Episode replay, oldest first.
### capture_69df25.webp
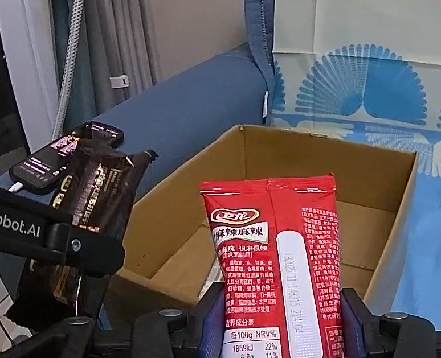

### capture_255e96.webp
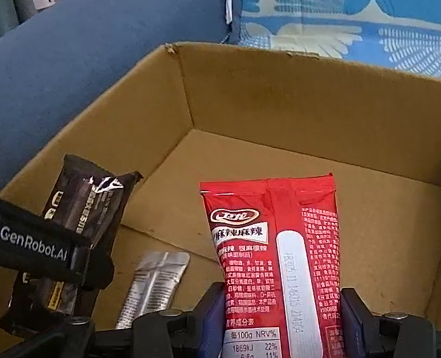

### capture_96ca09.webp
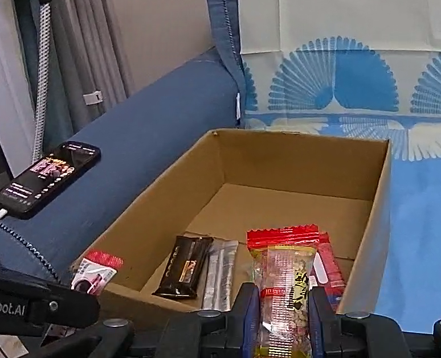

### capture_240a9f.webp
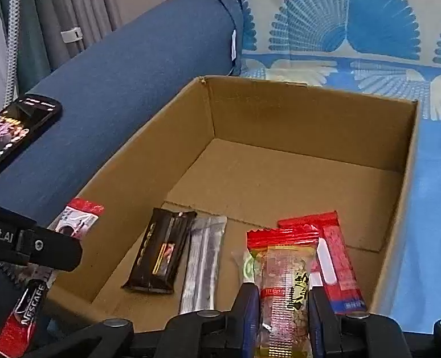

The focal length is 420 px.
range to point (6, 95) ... 810 millimetres.
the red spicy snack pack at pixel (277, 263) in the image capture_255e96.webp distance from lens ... 138 millimetres.
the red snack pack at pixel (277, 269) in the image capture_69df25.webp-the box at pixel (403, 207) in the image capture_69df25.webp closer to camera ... The red snack pack.
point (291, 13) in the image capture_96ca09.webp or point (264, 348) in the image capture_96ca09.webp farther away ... Point (291, 13) in the image capture_96ca09.webp.
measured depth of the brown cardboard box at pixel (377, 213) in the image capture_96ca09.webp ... 425 millimetres.
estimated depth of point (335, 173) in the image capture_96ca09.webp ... 589 millimetres.
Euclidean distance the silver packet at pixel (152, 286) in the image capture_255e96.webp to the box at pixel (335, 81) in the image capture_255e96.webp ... 200 millimetres.
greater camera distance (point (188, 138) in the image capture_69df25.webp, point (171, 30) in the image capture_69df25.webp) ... Point (171, 30) in the image capture_69df25.webp.
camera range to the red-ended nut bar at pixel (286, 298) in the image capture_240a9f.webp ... 127 millimetres.
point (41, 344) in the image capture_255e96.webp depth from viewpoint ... 81 millimetres.
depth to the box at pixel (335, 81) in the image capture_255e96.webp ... 306 millimetres.
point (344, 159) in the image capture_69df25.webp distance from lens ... 572 millimetres.
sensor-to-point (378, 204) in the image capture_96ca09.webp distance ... 423 millimetres.
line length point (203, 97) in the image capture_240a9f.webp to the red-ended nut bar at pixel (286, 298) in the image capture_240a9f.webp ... 436 millimetres.
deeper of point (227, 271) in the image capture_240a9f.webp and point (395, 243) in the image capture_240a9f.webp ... Point (227, 271) in the image capture_240a9f.webp.
